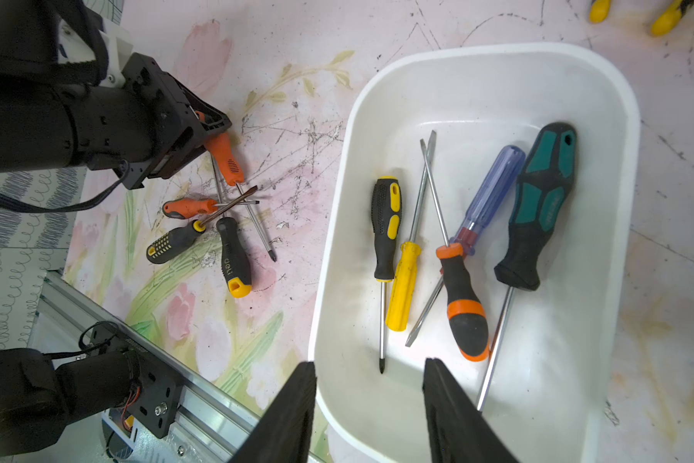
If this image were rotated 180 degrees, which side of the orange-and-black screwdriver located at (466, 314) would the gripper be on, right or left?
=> right
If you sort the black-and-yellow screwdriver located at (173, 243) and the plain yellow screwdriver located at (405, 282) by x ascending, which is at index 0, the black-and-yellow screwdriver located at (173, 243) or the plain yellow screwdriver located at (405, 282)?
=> the black-and-yellow screwdriver
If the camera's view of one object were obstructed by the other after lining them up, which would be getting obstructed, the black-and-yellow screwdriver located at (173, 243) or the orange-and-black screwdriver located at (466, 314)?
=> the black-and-yellow screwdriver
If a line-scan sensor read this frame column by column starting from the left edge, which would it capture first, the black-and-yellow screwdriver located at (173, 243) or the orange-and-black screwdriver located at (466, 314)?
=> the black-and-yellow screwdriver
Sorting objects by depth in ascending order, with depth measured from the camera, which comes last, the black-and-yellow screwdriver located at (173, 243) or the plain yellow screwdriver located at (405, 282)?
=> the black-and-yellow screwdriver
